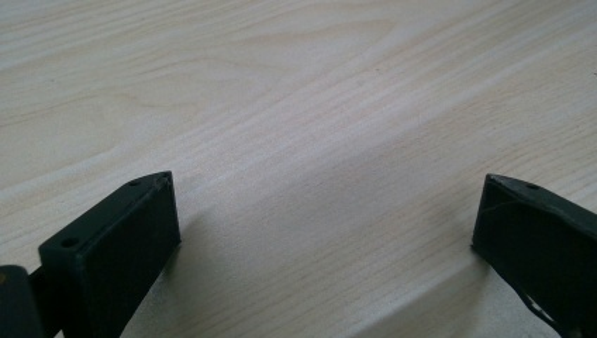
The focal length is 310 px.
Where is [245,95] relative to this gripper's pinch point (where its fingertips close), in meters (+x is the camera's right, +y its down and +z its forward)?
(-0.031, -0.037, 0.010)

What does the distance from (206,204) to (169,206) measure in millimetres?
25

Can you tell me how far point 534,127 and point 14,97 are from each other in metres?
0.21

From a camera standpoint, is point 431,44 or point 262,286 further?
point 431,44

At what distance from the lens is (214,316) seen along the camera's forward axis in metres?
0.09

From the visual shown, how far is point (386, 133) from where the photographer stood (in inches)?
4.51

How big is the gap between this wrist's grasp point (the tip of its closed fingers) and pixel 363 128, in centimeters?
2.7

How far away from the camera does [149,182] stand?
75 mm

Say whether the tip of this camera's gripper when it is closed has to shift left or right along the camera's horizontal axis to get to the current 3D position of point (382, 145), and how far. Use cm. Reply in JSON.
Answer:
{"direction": "right", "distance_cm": 2.1}

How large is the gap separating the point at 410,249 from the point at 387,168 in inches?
1.13

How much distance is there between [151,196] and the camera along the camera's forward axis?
2.79 inches

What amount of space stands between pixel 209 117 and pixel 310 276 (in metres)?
0.07

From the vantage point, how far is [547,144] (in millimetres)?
112

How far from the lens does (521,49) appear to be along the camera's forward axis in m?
0.13

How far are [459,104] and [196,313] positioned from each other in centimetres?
11.9

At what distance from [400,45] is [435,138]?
0.158 ft

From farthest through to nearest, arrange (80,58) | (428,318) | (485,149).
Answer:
(80,58) > (485,149) > (428,318)

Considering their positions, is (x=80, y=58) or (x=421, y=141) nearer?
(x=421, y=141)

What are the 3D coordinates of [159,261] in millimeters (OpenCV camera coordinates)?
(-34, 23, 75)

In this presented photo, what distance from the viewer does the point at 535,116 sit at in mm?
117

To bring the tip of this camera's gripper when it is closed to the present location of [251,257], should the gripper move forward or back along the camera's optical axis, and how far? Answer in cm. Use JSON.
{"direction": "back", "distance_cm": 1.8}

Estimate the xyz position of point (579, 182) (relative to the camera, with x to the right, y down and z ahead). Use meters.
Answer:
(0.097, 0.005, 0.105)

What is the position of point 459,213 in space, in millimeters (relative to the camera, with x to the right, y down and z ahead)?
(53, 15, 101)

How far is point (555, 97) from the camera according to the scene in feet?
0.40

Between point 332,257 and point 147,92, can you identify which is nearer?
point 332,257

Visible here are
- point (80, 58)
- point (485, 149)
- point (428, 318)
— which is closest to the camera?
point (428, 318)

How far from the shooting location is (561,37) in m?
0.14
